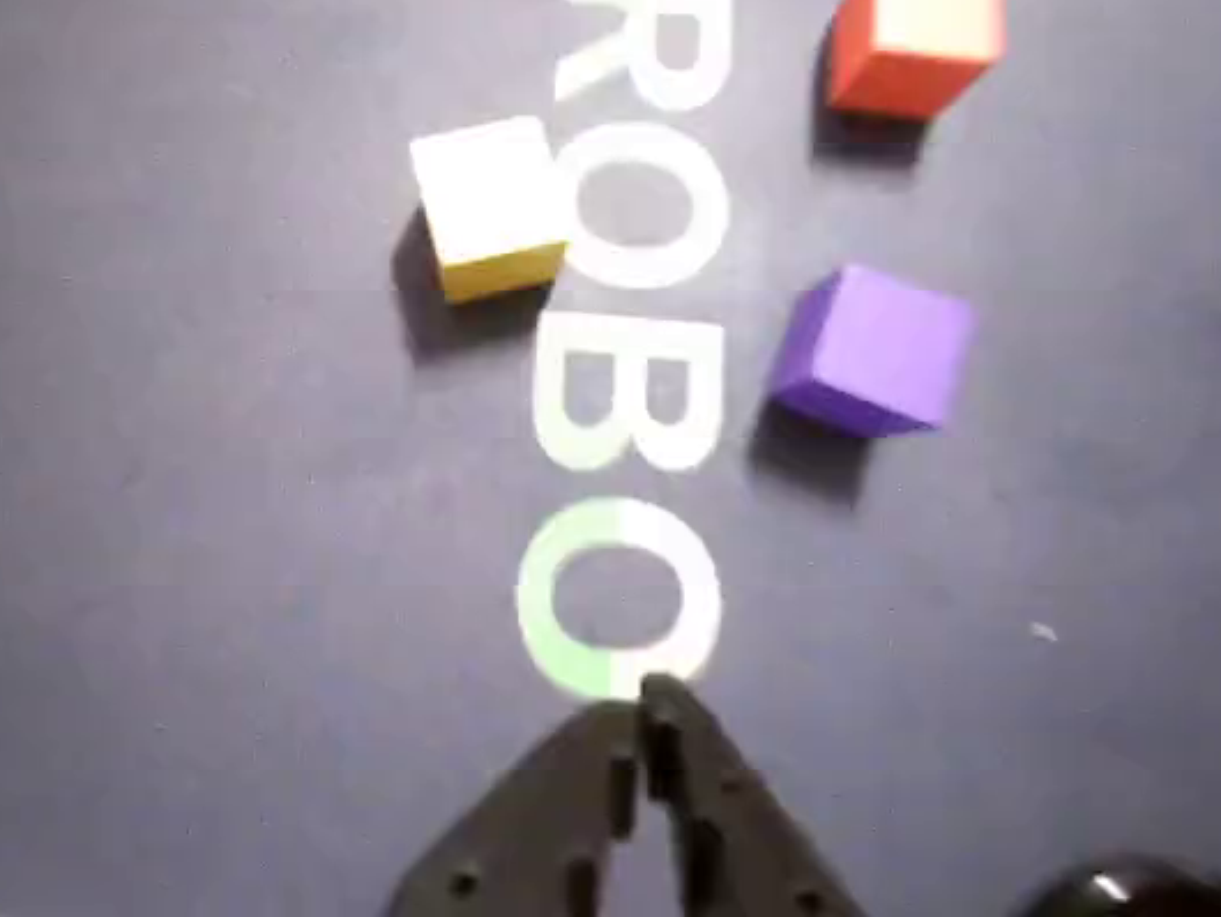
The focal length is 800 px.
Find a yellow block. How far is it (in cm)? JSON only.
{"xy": [484, 208], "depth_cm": 15.2}
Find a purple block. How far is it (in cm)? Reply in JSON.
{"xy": [874, 349], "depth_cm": 15.8}
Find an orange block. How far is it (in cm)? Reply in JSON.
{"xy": [915, 26], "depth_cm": 17.1}
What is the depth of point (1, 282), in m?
0.16
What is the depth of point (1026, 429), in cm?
18.7
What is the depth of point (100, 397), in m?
0.16
